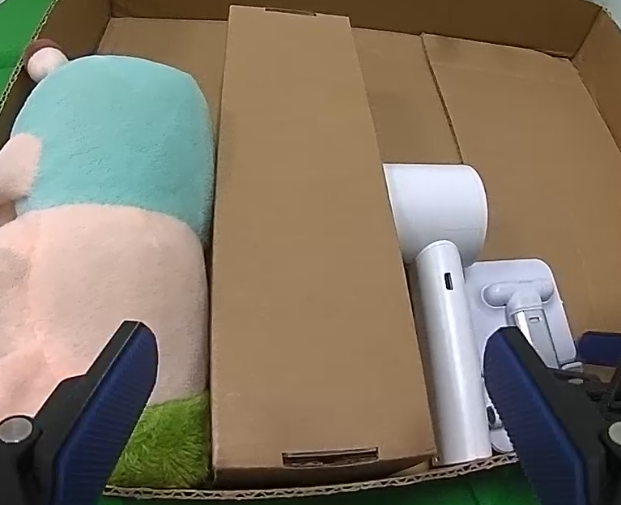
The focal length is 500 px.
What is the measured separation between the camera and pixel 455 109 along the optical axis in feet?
1.194

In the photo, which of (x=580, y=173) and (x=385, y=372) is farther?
(x=580, y=173)

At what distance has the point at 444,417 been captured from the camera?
8.50 inches

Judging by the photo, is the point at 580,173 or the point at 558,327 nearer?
the point at 558,327

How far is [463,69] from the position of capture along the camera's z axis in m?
0.392

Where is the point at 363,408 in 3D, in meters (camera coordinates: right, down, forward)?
(0.019, 0.057, 0.174)

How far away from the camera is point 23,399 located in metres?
0.139

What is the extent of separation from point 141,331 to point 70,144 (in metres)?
0.101

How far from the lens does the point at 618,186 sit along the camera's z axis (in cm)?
35.4

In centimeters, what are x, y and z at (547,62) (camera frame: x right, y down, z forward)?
(23.4, -18.1, 42.3)

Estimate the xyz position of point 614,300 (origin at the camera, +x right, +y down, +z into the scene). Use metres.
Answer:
(0.207, 0.038, 0.296)

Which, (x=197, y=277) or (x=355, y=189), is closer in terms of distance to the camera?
(x=197, y=277)

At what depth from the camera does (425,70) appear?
0.385 m

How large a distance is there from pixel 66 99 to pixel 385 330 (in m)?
0.159

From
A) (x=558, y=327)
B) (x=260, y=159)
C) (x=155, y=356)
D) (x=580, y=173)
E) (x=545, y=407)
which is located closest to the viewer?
(x=545, y=407)

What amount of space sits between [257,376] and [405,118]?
0.802ft

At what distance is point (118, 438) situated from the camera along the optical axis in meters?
0.094

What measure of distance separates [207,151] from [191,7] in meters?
0.219

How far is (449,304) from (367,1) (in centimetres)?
27.5

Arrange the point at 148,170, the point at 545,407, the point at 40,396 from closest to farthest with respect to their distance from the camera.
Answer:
the point at 545,407, the point at 40,396, the point at 148,170

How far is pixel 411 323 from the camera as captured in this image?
19.6cm

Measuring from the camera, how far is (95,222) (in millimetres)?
165

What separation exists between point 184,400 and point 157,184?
3.19 inches
